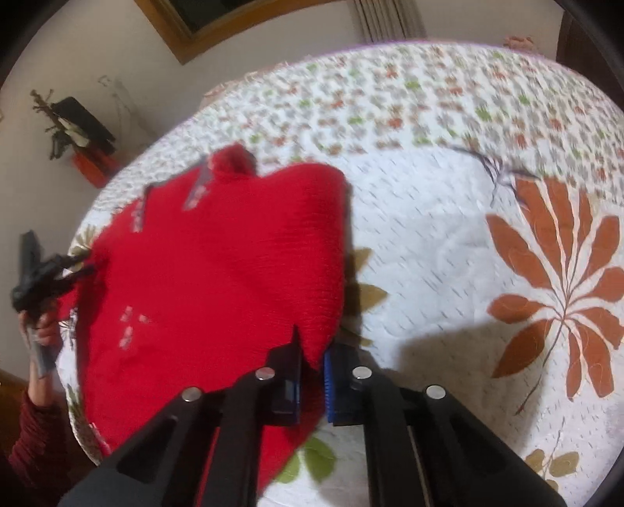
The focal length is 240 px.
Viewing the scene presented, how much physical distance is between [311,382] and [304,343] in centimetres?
2.2

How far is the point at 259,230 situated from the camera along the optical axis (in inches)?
5.51

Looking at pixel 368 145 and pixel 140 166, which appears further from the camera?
pixel 140 166

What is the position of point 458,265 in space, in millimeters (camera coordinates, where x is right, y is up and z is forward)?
(76, 0, 108)

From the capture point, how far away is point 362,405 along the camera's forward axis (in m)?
0.07

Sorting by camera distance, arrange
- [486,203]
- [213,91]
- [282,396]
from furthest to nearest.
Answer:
[213,91]
[486,203]
[282,396]

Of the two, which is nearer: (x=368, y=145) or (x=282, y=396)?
(x=282, y=396)

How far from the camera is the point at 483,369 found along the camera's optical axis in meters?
0.09

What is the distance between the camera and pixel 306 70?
0.660ft

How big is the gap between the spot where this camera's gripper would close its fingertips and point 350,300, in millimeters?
26

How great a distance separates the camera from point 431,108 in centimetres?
13.0

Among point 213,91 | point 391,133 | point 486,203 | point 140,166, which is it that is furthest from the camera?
point 213,91

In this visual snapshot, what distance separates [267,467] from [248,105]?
33.9 cm

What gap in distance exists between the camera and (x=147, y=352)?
0.600ft

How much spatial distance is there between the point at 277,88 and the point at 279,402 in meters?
0.28

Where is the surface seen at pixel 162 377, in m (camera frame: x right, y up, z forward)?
(-0.129, -0.097, 0.162)

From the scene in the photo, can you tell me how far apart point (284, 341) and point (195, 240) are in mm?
127

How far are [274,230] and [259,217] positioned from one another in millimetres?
17

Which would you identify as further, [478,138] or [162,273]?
[162,273]

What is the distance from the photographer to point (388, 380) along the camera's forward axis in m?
0.07

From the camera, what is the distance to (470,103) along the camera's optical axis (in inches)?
4.55

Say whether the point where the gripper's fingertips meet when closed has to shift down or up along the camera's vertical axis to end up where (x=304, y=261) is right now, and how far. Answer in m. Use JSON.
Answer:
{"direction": "up", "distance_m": 0.039}

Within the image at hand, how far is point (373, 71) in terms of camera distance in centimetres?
16.3

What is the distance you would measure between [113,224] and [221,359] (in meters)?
0.40

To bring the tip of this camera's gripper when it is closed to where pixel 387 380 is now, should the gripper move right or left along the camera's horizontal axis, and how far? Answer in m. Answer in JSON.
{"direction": "right", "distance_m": 0.025}

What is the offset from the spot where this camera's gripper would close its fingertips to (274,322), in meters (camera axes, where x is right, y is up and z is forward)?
(-0.022, 0.005, 0.001)

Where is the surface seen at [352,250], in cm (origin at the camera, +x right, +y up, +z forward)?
(2.4, 0.9, 13.8)
